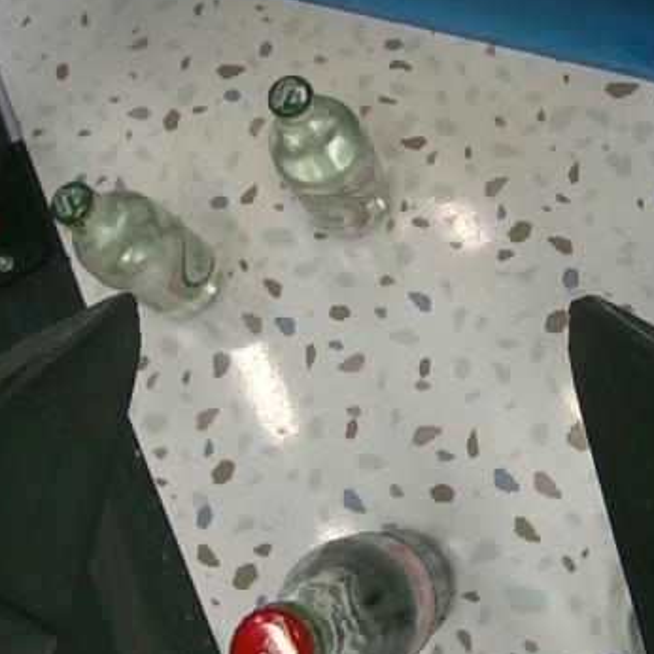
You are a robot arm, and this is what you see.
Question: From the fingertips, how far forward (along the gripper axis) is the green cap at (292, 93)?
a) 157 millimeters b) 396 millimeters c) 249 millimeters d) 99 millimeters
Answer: c

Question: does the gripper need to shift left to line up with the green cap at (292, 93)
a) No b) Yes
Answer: b

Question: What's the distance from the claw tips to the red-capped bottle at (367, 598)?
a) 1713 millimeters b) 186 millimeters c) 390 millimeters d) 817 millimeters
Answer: b

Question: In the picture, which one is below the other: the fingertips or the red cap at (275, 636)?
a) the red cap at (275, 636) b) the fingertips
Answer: a

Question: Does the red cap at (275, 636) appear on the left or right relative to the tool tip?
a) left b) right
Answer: a

